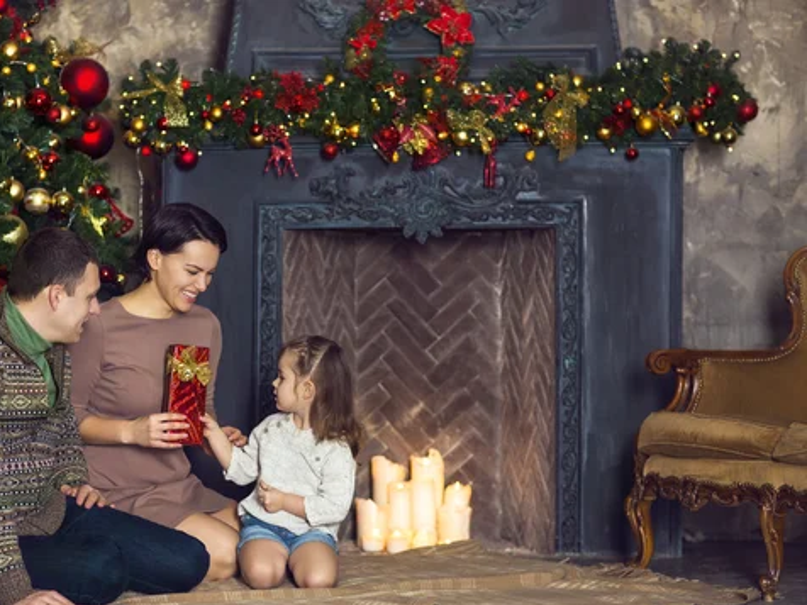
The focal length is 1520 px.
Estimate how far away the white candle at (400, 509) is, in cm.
546.5
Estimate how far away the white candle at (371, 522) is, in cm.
544.1
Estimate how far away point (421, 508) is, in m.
5.473
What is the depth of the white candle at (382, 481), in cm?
560.9
